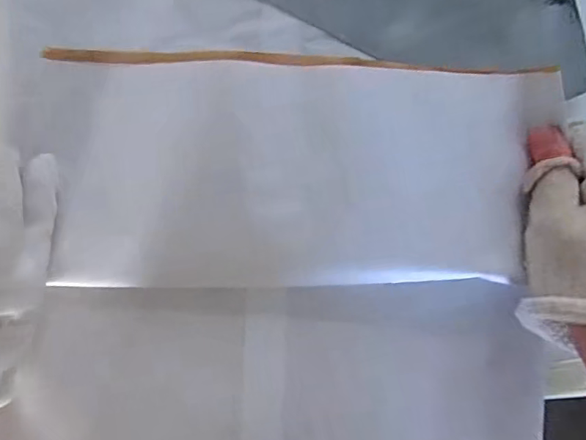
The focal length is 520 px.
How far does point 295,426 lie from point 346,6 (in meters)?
0.266

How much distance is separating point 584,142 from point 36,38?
32.7cm

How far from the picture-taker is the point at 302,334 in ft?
1.124

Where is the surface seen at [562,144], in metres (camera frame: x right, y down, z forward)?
(0.154, -0.047, 0.351)

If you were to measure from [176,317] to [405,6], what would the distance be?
240 mm

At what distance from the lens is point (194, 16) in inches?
12.16

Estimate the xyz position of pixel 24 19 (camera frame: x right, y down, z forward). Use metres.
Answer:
(-0.158, -0.119, 0.272)

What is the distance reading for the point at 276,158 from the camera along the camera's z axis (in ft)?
1.016

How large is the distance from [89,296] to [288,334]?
126 mm

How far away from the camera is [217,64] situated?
29.4cm

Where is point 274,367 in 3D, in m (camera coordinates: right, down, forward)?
(-0.015, 0.092, 0.342)

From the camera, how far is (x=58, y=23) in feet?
0.916

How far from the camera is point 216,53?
0.297 meters

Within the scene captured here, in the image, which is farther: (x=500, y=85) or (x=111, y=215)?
(x=500, y=85)

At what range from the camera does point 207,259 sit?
1.037 ft

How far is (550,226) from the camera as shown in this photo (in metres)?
0.340

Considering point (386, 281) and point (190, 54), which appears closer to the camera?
point (190, 54)

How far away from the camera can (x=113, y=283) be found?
29.9cm

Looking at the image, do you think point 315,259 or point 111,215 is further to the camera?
point 315,259

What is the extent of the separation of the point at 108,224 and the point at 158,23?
129 millimetres

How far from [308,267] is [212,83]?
125mm
